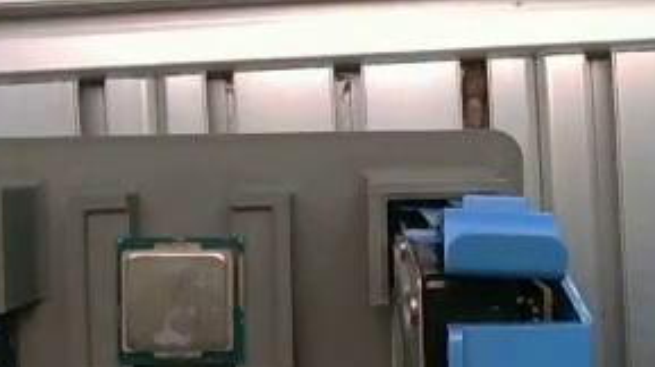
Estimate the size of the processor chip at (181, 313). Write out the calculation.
Physical span ≈ 3.7 cm
Opposite edges: (181, 239), (181, 363)
Apparent span = 363 − 239 = 124 px
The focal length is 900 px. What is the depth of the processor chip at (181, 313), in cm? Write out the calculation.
Distance = focal length × physical span / apparent span = 900 × 3.7 / 124 = 26.9 cm
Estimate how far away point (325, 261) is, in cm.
27.4
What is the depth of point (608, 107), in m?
0.29
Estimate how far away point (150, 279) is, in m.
0.26
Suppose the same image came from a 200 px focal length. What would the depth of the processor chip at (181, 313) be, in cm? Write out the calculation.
Distance = focal length × physical span / apparent span = 200 × 3.7 / 124 = 6.0 cm
